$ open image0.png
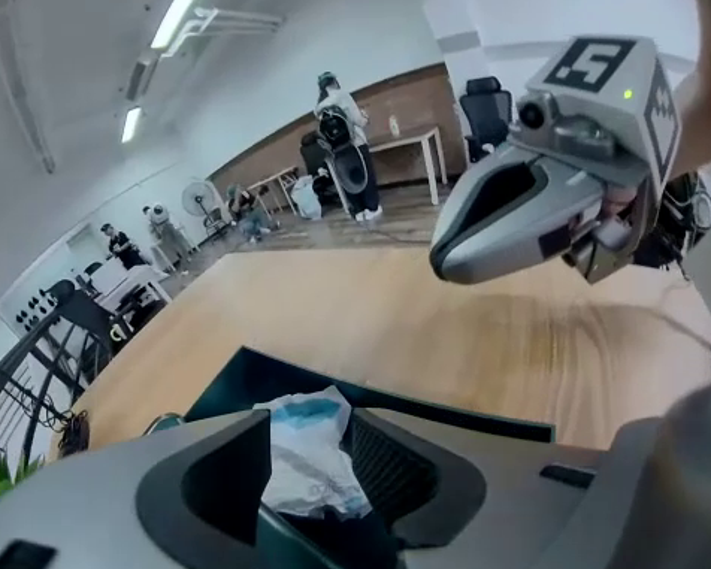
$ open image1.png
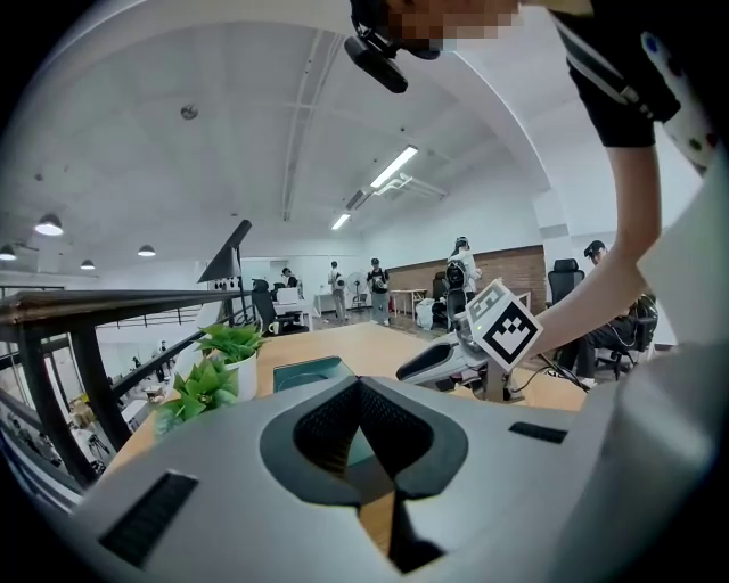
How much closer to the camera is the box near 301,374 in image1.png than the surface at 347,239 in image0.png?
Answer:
6.8 feet.
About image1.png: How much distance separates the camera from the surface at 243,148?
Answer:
~7.1 feet.
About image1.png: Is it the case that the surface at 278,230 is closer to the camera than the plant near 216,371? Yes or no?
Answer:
No.
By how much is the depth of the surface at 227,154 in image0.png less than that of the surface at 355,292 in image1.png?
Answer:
6.6 feet.
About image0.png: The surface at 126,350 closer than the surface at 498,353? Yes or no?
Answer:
No.
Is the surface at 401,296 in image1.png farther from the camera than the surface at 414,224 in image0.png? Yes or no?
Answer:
Yes.
